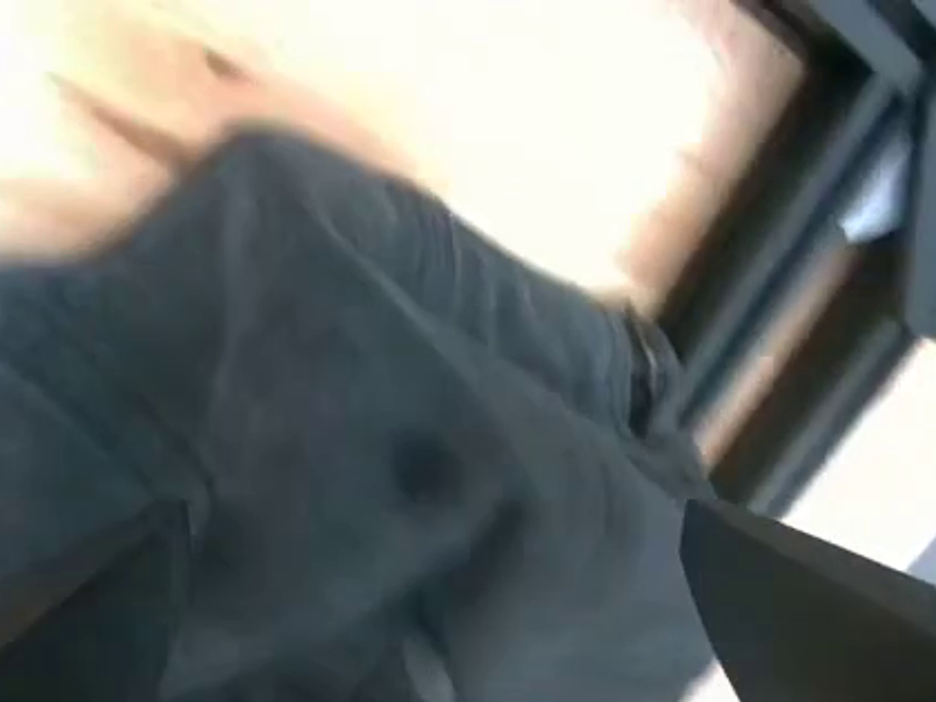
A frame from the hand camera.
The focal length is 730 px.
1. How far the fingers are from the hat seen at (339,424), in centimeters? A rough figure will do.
6 centimeters
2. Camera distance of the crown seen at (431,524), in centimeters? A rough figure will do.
18 centimeters
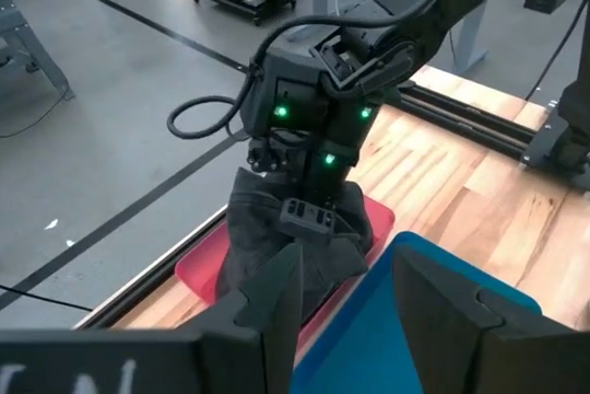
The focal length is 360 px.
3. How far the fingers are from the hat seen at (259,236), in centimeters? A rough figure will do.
32 centimeters
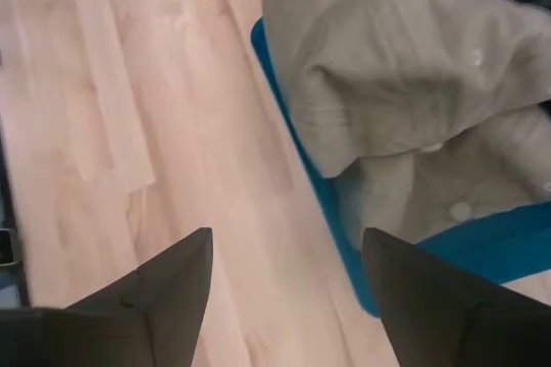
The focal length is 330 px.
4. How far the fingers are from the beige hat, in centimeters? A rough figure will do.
16 centimeters
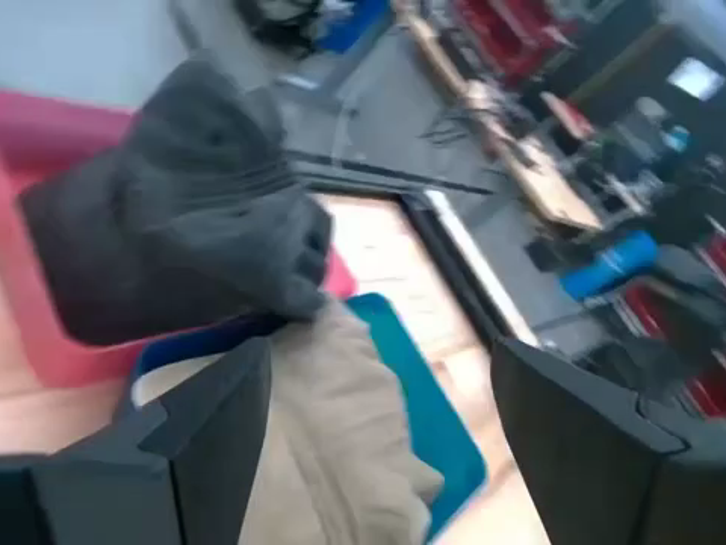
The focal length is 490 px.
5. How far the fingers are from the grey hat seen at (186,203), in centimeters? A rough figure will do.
23 centimeters
